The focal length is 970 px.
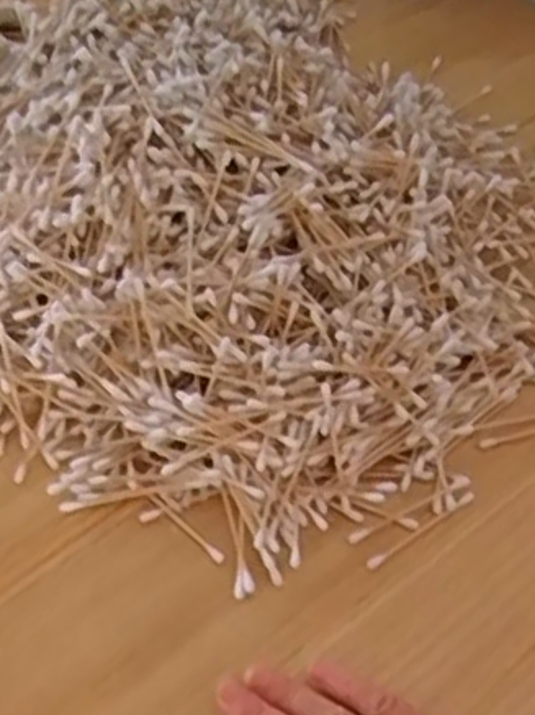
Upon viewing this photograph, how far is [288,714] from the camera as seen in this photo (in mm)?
447

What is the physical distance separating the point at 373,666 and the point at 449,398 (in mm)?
152

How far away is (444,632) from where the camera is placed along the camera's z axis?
480mm

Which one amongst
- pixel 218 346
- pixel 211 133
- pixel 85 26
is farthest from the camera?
pixel 85 26

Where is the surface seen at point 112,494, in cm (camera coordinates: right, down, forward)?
(-8.1, 7.2, 51.7)

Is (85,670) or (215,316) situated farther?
(215,316)

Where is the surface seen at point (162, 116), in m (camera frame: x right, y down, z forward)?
(-0.062, -0.144, 0.578)

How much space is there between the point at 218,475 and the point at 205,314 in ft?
0.286

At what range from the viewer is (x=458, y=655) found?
1.557 feet

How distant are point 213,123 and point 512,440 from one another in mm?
253

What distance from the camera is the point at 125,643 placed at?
1.571 ft

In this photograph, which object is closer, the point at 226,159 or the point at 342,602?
the point at 342,602

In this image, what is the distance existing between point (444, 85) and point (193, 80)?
0.695ft

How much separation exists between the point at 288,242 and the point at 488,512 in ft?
0.625

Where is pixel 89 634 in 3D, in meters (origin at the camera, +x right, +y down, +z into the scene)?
(-0.086, 0.134, 0.481)

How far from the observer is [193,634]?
0.480 meters

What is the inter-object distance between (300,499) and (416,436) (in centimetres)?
7.2

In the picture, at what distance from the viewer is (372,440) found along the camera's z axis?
0.520 meters

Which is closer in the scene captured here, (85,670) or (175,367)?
(85,670)

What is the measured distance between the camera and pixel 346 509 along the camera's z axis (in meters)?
0.514

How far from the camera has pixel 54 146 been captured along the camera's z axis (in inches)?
22.53

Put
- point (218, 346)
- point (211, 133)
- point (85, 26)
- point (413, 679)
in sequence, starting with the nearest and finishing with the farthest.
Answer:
point (413, 679) < point (218, 346) < point (211, 133) < point (85, 26)

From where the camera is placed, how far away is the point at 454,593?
49.3cm
